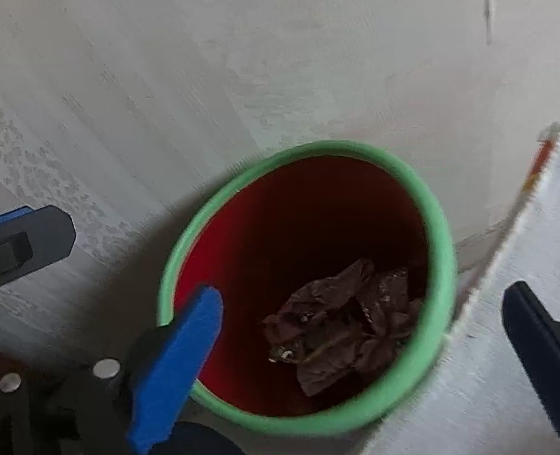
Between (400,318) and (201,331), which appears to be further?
(400,318)

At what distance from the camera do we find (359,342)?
1.452 ft

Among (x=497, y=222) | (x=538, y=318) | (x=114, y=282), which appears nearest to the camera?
(x=538, y=318)

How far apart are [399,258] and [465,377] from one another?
23.0 cm

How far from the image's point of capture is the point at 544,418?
0.19m

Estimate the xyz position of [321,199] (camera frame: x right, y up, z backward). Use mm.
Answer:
(42, 28, -390)

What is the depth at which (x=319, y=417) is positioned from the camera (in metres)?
0.23

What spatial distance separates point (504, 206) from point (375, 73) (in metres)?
0.39

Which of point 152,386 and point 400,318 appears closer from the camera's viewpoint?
point 152,386

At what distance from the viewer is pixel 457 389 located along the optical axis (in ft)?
0.73

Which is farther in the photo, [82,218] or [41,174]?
[82,218]

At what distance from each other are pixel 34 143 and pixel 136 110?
0.375 feet

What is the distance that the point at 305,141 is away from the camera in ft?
1.25

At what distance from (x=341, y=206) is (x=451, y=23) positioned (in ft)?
0.70

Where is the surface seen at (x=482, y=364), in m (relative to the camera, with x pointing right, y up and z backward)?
(0.130, -0.097, -0.222)

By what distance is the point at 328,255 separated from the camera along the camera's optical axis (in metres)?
0.47

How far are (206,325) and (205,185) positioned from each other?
30.1cm

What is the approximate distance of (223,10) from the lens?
0.26 meters

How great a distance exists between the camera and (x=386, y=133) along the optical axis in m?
0.39

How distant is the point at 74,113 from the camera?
0.985 ft

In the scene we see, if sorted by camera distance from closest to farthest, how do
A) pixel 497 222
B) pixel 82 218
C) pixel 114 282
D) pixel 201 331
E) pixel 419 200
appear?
1. pixel 201 331
2. pixel 419 200
3. pixel 82 218
4. pixel 114 282
5. pixel 497 222

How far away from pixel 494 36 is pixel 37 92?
436 mm

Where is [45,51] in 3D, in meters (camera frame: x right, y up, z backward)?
(-0.199, 0.130, -0.248)
